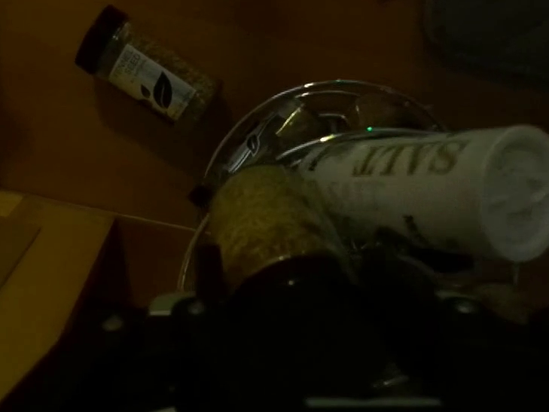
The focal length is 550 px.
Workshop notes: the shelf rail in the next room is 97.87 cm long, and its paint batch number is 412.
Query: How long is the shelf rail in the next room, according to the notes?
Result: The shelf rail is 97.87 cm long.
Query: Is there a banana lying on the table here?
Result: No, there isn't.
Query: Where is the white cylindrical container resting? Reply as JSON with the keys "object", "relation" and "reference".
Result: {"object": "white cylindrical container", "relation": "on", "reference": "round wire rack"}
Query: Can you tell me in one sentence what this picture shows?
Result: A dim view from above shows a white salt container on a round wire rack, a seasoning jar lying on a brown surface nearby, and a dark gripper near another container of yellowish contents.
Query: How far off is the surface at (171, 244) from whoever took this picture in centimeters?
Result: That's 43.7 centimeters.
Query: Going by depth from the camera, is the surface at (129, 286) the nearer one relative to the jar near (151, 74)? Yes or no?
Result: No
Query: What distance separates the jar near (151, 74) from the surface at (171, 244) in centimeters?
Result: I get 14.9 centimeters.
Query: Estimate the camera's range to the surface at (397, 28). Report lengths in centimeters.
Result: Maybe 38.3 centimeters.
